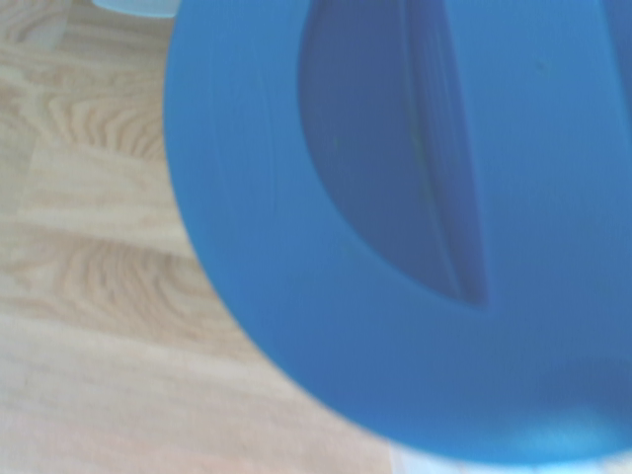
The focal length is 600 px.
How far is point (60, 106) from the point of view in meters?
0.31

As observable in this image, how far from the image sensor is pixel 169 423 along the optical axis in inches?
11.86

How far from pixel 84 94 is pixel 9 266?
9.6cm

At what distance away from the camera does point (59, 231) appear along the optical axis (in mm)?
308

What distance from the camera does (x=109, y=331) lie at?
30.5cm

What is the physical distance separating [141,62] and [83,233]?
0.09 metres

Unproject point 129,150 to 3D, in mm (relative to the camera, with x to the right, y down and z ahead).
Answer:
(-96, -42, 310)

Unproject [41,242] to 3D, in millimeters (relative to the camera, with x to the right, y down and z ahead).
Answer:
(-140, 6, 307)

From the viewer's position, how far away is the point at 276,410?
30.0 centimetres

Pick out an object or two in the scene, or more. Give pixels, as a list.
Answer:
- blue lid (396, 248)

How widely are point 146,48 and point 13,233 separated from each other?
0.12m

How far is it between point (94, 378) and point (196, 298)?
64 mm

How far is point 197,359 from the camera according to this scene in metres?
0.30

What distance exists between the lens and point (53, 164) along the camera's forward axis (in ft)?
1.02

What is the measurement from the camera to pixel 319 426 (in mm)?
299
